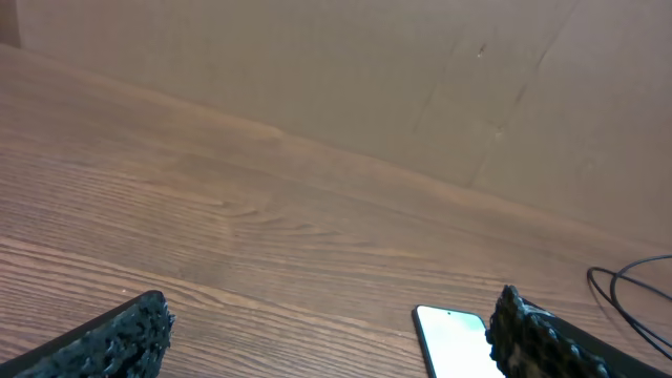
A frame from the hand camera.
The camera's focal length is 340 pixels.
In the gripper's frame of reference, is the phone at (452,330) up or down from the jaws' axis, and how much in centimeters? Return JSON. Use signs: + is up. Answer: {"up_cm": -19.0}
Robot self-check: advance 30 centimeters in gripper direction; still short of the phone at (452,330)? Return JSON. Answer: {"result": false}
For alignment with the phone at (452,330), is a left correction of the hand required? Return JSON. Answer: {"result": false}
